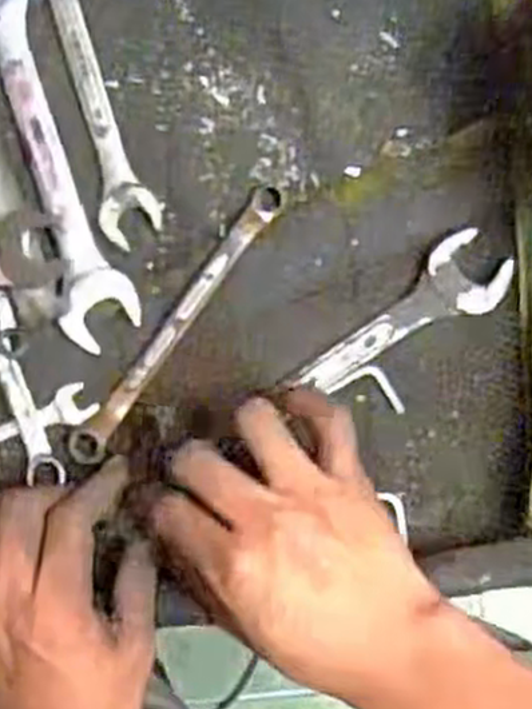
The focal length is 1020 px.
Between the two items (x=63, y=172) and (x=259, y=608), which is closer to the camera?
(x=259, y=608)

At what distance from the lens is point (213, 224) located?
496 millimetres

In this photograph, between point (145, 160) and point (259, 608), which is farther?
point (145, 160)

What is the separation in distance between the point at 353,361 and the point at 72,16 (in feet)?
0.694

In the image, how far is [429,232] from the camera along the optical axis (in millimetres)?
495

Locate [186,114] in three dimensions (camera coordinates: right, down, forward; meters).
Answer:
(-0.038, -0.115, 0.495)

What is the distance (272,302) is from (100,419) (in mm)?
101

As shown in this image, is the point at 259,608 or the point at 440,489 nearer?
the point at 259,608

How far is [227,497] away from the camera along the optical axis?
16.68 inches

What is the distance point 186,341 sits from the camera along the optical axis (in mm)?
493

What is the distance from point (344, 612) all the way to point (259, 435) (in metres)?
0.081

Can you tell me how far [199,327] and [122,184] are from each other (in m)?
0.079

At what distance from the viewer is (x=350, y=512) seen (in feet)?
1.422

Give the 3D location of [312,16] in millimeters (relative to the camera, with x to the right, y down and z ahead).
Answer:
(21, -158, 489)

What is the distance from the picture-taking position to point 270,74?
490 millimetres

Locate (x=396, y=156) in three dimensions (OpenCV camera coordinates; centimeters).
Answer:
(6.1, -9.3, 49.4)

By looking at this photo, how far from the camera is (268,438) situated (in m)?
0.426

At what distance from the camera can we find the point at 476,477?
0.507 meters

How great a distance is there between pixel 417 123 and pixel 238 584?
0.231 meters

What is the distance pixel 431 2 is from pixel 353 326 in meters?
0.153

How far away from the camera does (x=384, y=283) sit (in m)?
0.498
